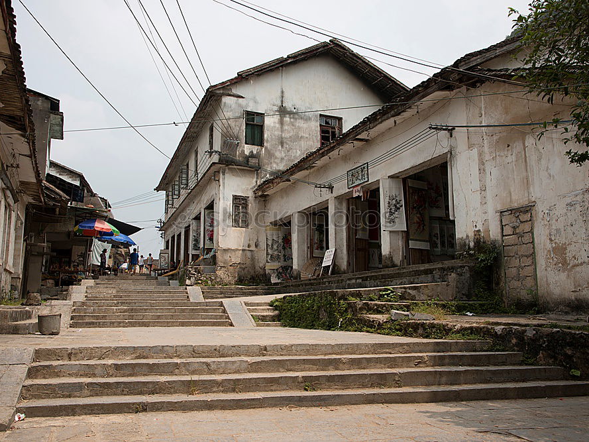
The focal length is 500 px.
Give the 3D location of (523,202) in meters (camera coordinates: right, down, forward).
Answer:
(4.25, -0.35, 9.36)

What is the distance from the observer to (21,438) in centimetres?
344

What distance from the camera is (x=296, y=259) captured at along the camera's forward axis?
60.1ft

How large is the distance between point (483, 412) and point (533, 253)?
5364mm

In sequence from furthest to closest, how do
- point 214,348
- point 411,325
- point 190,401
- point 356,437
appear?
point 411,325 → point 214,348 → point 190,401 → point 356,437

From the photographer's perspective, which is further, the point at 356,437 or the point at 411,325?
the point at 411,325

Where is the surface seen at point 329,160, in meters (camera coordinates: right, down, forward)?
(1.15, -1.99, 16.48)

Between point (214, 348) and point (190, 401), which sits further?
point (214, 348)

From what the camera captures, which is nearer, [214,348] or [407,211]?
[214,348]

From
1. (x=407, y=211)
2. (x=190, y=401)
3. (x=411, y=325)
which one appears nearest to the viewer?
(x=190, y=401)

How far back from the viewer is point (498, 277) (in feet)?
31.5

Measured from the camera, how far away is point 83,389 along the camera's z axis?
4.45m

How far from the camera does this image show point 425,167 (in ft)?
40.9

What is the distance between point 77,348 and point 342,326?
483 cm

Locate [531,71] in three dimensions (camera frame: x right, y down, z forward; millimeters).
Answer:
(2692, -1706, 5744)

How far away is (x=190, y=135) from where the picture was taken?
22.8 meters

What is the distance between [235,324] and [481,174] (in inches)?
233

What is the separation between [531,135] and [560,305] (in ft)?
10.1

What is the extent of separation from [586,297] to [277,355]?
5588 millimetres

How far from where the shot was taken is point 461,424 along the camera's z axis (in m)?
4.09

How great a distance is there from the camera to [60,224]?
18.8m

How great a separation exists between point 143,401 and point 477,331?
421cm

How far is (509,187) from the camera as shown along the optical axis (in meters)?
9.66
